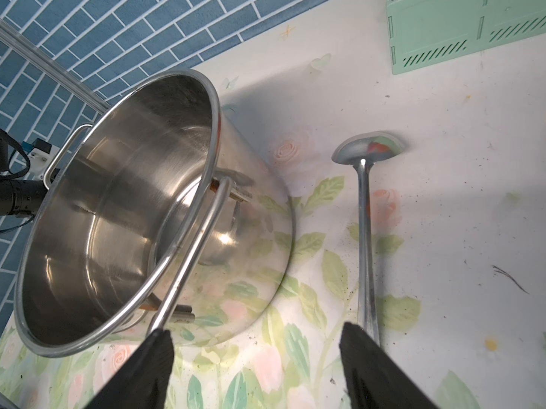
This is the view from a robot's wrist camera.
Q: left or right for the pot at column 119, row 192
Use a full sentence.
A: For alignment with the pot at column 119, row 192, the direction of travel is left.
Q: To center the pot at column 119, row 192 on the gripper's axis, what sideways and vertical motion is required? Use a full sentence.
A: To center the pot at column 119, row 192 on the tool axis, the gripper moves 19.5 centimetres to the left and 8.0 centimetres down.
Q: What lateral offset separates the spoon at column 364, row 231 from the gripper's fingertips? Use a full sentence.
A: Compared with the fingertips, the spoon at column 364, row 231 sits off to the side by 11.4 centimetres to the right.
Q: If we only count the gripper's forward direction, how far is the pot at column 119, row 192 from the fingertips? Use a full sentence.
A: Counting only the direction the gripper points, the pot at column 119, row 192 is ahead of the jaw tips by 27.1 centimetres.
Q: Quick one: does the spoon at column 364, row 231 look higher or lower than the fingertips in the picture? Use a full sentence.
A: The spoon at column 364, row 231 is higher in the picture.
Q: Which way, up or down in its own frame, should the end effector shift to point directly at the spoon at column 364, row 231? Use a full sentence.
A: In the gripper frame, pointing straight at the spoon at column 364, row 231 requires the gripper to move down.
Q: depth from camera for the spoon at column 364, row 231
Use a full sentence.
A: The range from the camera to the spoon at column 364, row 231 is 25.4 centimetres.
